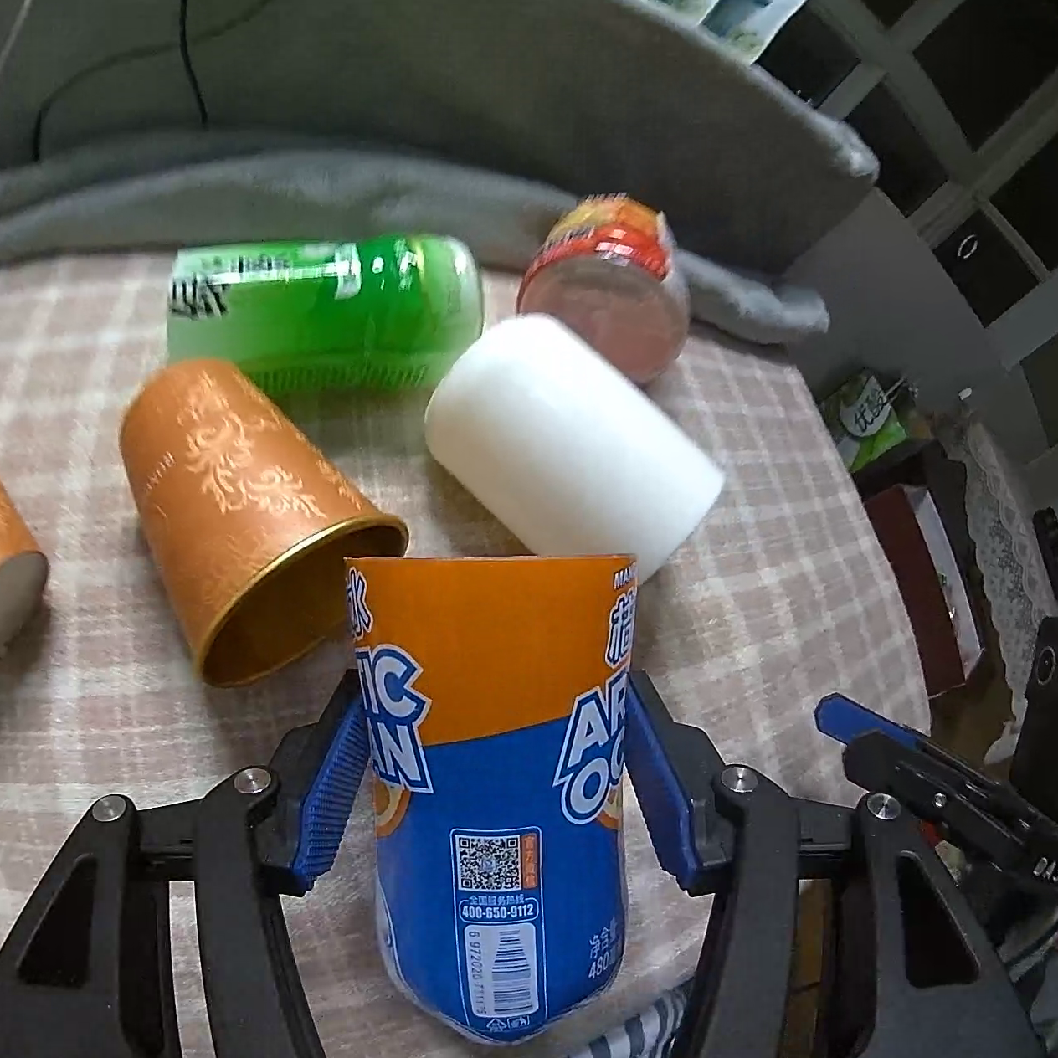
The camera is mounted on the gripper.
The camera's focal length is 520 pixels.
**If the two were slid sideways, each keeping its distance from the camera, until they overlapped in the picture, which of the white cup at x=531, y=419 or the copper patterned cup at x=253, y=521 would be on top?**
The copper patterned cup.

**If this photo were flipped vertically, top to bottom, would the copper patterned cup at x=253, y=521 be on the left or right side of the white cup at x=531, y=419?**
Left.

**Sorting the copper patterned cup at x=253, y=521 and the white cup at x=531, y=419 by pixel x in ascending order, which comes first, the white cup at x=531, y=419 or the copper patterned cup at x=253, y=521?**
The copper patterned cup.

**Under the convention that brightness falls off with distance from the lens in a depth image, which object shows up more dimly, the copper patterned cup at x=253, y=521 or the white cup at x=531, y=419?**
The white cup.

